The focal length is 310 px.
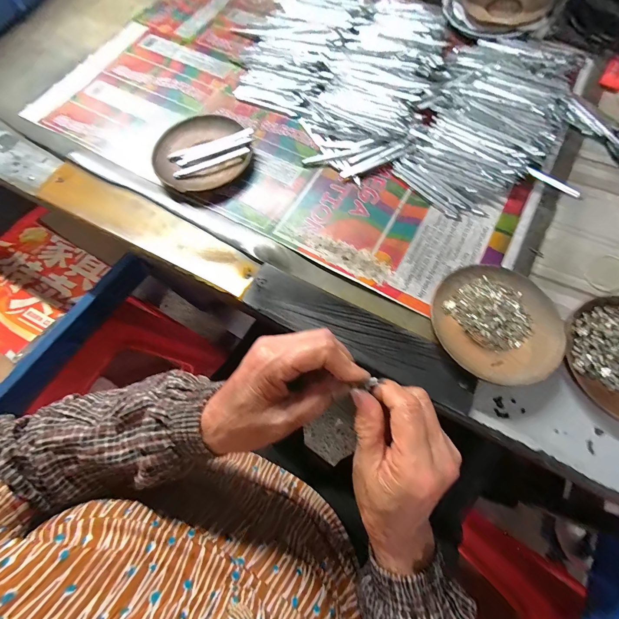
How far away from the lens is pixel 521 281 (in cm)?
30.9

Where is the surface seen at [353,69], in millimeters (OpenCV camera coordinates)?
(55, -298, 382)

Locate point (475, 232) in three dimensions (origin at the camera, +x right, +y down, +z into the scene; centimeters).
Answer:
(17.9, -8.3, 33.2)

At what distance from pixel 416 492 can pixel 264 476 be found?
7.90 inches

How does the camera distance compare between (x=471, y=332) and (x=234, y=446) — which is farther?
(x=471, y=332)

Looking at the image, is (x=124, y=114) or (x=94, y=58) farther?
(x=94, y=58)

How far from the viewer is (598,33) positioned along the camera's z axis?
0.412 metres

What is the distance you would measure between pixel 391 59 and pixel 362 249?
0.244 metres

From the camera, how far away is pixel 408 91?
36.6 centimetres

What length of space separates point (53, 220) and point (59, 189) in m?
0.242

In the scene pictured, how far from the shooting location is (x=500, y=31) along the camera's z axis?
42.4 cm

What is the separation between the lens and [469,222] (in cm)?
33.7

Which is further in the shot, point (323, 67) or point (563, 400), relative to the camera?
point (323, 67)

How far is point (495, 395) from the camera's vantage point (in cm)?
27.7

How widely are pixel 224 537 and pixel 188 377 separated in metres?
0.133

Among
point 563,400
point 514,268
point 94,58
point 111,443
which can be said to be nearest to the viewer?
point 111,443

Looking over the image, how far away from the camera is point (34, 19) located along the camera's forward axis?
46.9 centimetres

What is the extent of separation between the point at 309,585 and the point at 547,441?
0.762ft

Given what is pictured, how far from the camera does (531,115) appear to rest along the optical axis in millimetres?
332

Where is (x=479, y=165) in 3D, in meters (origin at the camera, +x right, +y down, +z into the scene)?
(0.188, -0.160, 0.341)

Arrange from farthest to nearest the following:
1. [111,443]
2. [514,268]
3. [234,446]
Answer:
[514,268]
[111,443]
[234,446]

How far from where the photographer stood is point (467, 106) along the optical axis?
1.135 feet

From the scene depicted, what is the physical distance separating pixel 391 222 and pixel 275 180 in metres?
0.148
